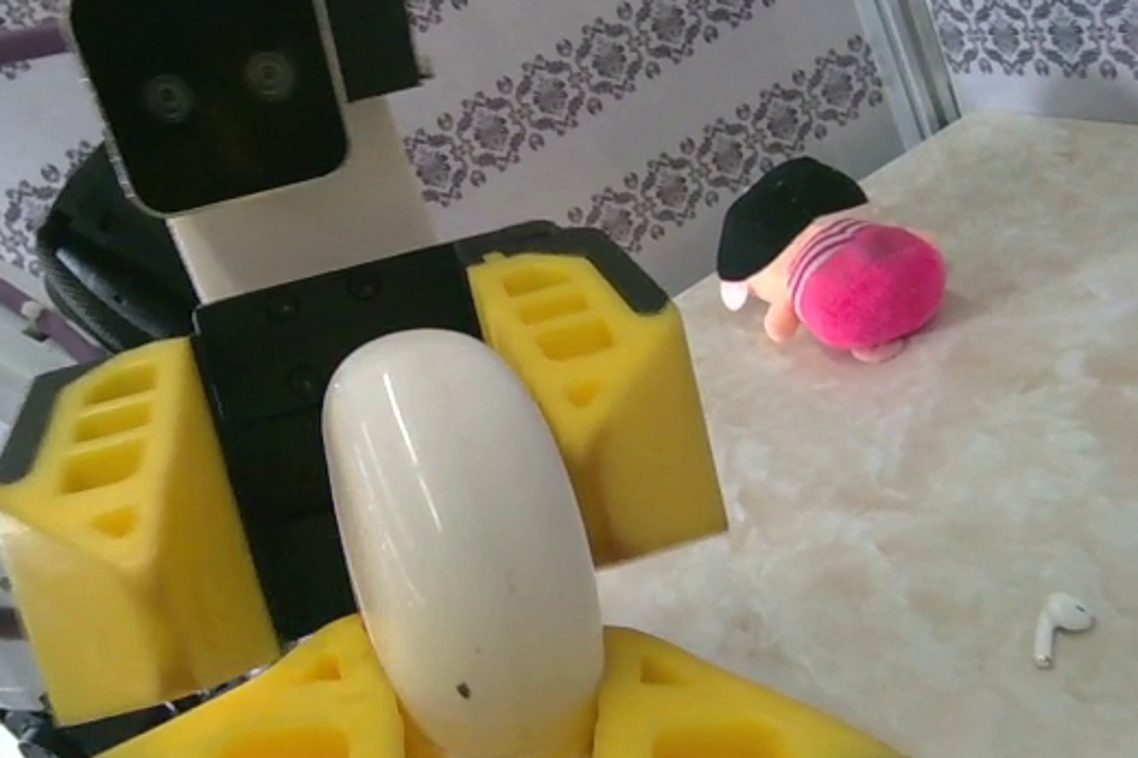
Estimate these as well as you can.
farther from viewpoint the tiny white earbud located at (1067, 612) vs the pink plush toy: pink plush toy
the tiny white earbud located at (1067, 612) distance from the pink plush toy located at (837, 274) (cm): 25.4
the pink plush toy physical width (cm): 10.1
